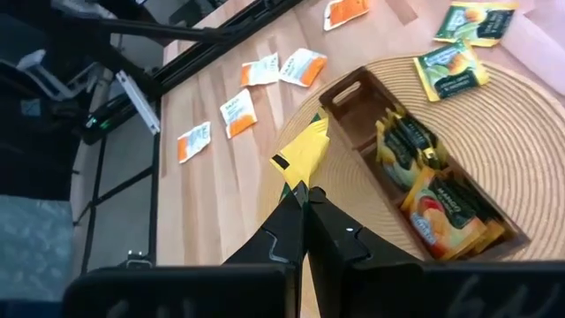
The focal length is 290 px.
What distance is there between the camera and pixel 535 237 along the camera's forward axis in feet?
0.85

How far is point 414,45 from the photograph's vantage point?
405 millimetres

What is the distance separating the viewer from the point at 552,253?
0.25 m

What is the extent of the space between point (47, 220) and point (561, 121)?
109.04 inches

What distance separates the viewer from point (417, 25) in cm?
41.6

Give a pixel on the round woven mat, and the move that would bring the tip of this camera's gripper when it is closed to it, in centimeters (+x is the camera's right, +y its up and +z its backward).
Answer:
[521, 132], offset (24.0, 4.3, -18.7)

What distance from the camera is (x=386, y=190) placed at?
11.89 inches

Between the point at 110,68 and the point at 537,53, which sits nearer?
the point at 537,53

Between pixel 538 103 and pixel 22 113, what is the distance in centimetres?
99.0

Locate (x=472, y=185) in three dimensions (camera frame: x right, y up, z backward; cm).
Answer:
(15.5, -2.3, -22.9)

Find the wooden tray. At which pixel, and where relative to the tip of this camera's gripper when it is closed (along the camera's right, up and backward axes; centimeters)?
(353, 98), offset (8.6, 9.6, -27.4)

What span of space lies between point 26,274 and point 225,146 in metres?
2.18

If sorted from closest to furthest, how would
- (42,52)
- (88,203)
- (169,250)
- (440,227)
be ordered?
1. (440,227)
2. (169,250)
3. (42,52)
4. (88,203)

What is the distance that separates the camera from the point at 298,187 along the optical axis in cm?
10.6

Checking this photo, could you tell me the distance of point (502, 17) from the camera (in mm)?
354

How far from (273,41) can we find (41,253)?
2.35 m

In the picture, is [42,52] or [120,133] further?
[120,133]

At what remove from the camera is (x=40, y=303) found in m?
1.75

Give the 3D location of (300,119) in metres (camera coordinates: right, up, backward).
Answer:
(0.031, 0.058, -0.453)
